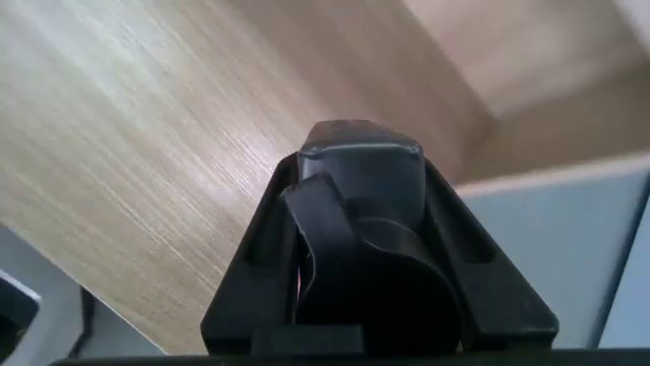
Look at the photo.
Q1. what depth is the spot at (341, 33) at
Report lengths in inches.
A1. approx. 16.4 in

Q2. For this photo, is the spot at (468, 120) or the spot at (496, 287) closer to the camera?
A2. the spot at (496, 287)

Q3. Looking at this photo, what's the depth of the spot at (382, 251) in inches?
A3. approx. 2.8 in

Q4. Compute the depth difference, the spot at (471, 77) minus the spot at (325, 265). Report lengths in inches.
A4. approx. 15.1 in

